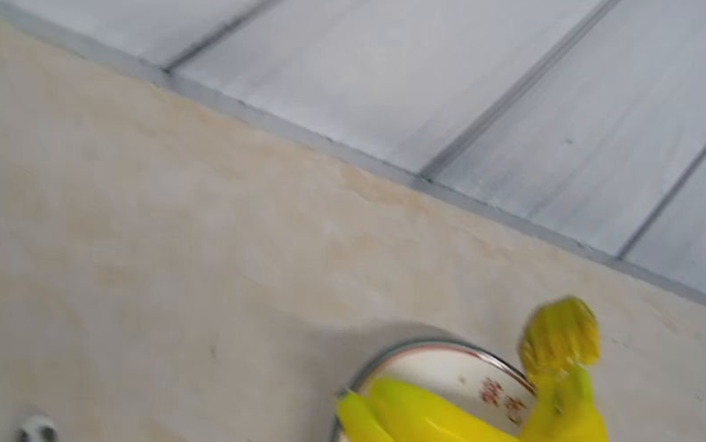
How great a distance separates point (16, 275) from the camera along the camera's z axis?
0.951 ft

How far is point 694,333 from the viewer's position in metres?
0.59

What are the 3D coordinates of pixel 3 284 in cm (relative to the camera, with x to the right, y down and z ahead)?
(-17.5, 3.0, 28.4)

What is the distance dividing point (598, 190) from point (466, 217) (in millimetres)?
125

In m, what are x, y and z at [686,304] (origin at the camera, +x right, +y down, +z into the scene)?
(0.329, 0.079, 0.618)

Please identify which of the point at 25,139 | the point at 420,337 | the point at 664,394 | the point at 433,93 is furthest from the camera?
the point at 664,394

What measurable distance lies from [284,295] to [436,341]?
10.5cm

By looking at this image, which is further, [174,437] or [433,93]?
[433,93]

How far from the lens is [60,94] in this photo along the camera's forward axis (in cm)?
37.0

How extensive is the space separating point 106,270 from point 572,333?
277mm

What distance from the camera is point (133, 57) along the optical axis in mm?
417

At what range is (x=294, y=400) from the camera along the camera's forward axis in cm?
33.0

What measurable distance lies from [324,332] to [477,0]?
233mm

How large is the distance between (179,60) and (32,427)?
258mm

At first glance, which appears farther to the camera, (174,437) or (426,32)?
(426,32)

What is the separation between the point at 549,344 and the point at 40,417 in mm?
290

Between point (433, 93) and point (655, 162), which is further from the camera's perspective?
point (655, 162)

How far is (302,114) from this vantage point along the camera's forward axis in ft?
1.48

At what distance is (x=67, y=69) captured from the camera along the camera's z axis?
1.261 feet

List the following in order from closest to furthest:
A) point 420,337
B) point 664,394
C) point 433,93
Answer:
1. point 420,337
2. point 433,93
3. point 664,394

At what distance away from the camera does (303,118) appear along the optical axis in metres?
0.45

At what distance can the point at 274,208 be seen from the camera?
16.17 inches

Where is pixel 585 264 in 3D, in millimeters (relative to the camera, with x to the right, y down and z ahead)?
(214, 39, 570)
